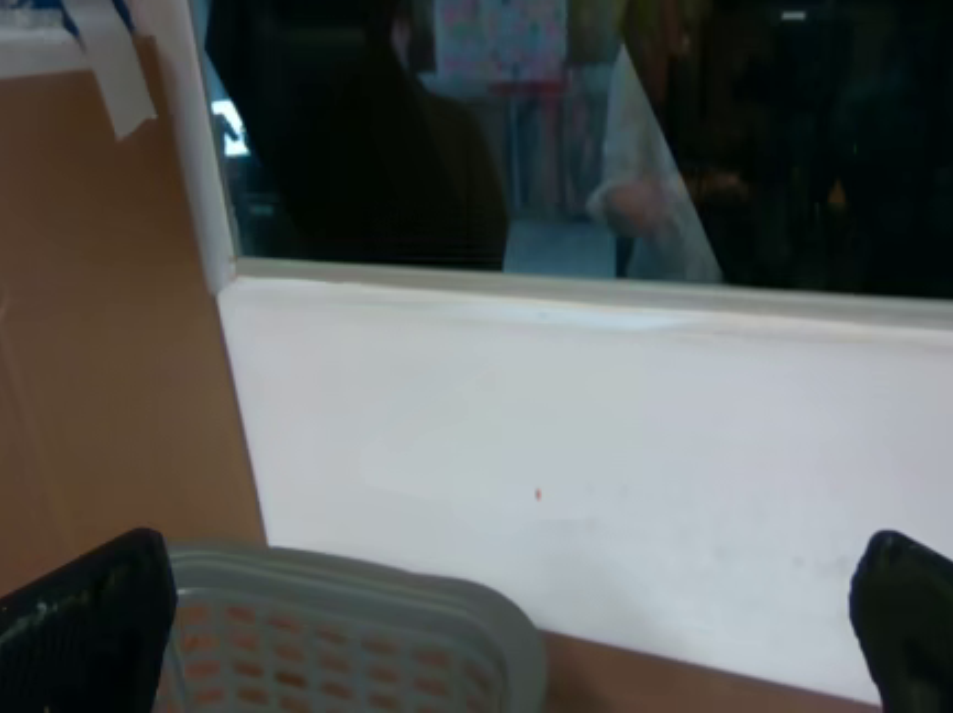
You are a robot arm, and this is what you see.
**Question:** Before grasping the grey basket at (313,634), does the gripper need to go left?
**Answer:** yep

**Question:** quick one: wrist camera frame, up or down for the fingers to point at the grey basket
**Answer:** down

**Question:** How far forward must the end effector still travel before its fingertips come level with the grey basket?
**Answer:** 24.8 centimetres

